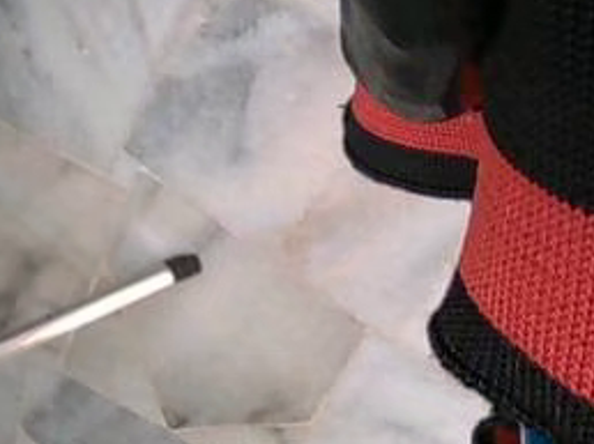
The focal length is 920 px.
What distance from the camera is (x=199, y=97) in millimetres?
936

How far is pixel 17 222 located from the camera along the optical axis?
1118 millimetres

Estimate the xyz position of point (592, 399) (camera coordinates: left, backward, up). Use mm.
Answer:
(-20, -61, -12)

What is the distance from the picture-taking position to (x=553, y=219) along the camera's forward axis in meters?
0.061

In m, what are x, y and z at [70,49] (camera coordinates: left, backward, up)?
(0.229, -0.983, 0.178)

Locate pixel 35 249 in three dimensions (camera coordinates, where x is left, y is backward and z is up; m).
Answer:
(0.296, -1.123, -0.032)

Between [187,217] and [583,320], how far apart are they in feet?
3.134

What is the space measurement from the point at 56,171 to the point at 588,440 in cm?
103.8

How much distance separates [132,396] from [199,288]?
202 millimetres

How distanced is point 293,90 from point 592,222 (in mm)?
835

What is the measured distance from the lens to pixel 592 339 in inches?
2.36

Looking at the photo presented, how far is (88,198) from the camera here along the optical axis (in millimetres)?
1056

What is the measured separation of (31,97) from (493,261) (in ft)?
3.338

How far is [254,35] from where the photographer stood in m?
0.879

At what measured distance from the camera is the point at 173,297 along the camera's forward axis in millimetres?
1061

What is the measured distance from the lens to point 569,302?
6.1 centimetres

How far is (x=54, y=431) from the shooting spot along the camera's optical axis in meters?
1.246
